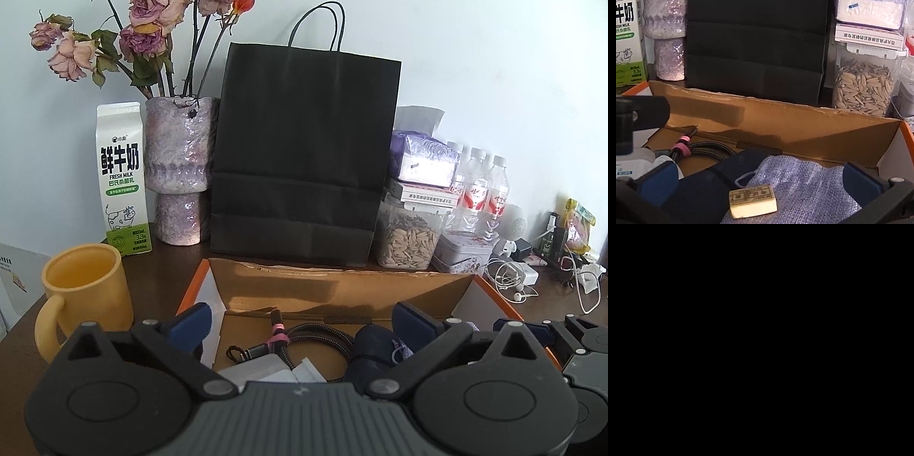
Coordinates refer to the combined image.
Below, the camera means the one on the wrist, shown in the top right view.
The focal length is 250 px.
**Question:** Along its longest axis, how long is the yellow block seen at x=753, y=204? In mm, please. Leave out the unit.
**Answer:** 31

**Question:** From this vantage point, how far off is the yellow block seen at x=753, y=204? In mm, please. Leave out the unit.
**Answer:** 160

